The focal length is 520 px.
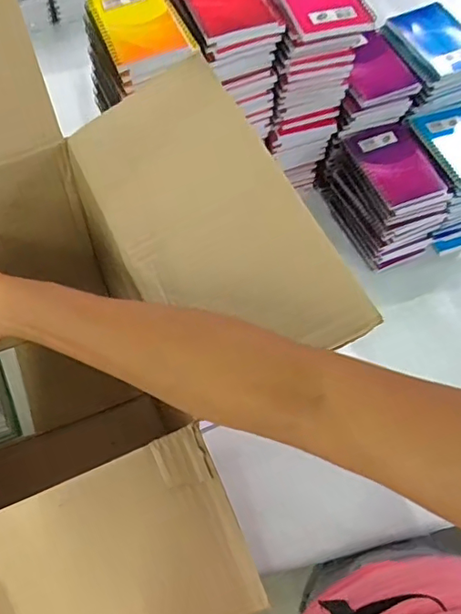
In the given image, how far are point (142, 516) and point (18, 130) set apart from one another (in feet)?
1.19

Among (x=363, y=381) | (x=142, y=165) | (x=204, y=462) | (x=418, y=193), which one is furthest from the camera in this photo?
(x=418, y=193)

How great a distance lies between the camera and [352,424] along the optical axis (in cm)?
27.4

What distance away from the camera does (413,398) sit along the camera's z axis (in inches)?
10.77

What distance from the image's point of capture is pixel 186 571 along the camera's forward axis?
349mm

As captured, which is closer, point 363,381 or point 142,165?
point 363,381

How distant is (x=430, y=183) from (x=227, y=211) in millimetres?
440

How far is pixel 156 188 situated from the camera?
45.1 centimetres

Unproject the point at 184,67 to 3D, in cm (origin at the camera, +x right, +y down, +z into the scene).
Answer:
(-4.4, -21.2, 49.6)

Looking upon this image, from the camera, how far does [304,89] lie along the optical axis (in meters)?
0.71

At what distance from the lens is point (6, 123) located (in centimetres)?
47.6

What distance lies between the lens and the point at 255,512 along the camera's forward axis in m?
0.62

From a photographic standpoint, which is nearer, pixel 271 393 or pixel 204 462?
pixel 271 393

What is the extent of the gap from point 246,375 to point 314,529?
1.311 feet

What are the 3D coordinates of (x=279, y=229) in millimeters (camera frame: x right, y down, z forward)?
(33, -54, 392)

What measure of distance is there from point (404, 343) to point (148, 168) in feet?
1.49

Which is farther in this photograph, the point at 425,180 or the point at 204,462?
the point at 425,180

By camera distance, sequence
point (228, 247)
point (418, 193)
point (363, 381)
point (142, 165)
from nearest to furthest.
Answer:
point (363, 381) < point (228, 247) < point (142, 165) < point (418, 193)

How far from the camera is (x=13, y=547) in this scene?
31.7 centimetres

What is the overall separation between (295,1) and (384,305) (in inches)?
15.66

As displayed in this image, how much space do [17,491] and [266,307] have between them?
0.43m

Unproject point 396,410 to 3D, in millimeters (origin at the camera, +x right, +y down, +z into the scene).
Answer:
(83, 53, 270)

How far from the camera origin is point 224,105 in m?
0.46
